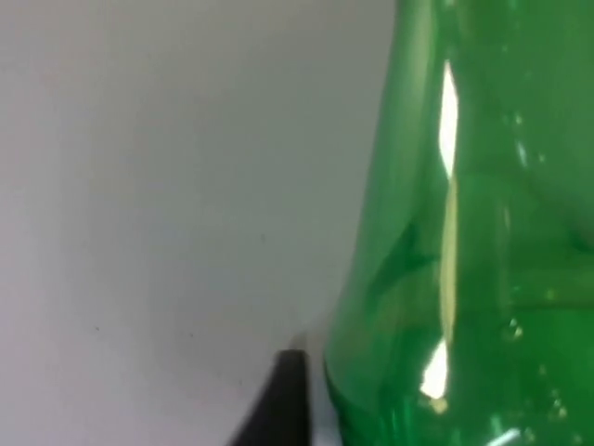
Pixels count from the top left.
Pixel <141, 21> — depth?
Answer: ~105mm
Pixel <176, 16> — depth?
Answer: ~105mm
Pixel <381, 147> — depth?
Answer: ~112mm
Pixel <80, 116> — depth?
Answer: ~109mm
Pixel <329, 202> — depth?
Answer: ~111mm
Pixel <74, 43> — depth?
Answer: ~106mm
